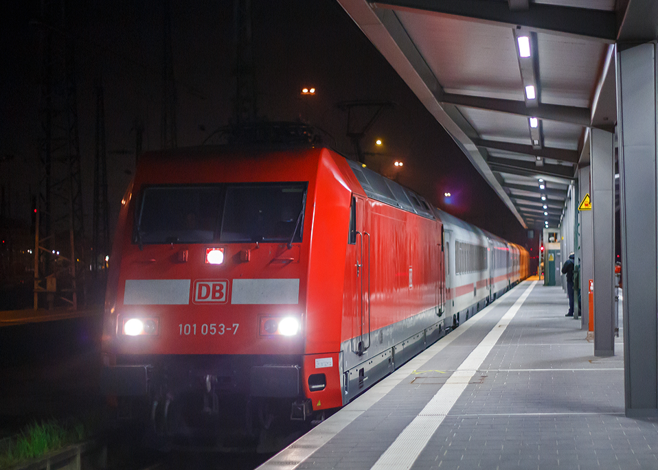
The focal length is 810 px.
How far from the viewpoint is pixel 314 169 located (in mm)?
8300

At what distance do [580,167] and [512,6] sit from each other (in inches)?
372

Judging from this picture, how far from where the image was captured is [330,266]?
8.22m

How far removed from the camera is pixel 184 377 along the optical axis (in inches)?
309

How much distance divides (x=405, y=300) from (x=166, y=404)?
18.1 ft

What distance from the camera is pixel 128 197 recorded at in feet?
28.2

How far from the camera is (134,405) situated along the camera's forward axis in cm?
790

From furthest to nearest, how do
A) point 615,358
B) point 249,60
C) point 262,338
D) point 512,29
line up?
1. point 249,60
2. point 615,358
3. point 512,29
4. point 262,338

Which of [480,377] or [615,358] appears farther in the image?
[615,358]

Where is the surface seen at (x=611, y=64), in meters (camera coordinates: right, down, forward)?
(3.24, -1.95, 9.40)

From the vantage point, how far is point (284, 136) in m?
10.8

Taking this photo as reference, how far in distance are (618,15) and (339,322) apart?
13.9 feet

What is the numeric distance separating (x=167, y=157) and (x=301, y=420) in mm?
3199

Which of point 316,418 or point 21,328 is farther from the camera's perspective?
point 21,328

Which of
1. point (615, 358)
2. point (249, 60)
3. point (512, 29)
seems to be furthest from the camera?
point (249, 60)

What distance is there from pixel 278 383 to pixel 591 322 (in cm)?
1109

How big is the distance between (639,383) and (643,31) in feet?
11.5

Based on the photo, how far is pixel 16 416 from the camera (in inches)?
401

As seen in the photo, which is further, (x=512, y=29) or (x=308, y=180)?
(x=512, y=29)

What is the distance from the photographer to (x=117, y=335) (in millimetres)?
7971

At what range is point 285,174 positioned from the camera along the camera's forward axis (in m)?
8.36

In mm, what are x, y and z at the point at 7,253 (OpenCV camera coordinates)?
(-30212, 1736, 74957)

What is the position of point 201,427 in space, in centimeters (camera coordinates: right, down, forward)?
(-129, 194, 808)
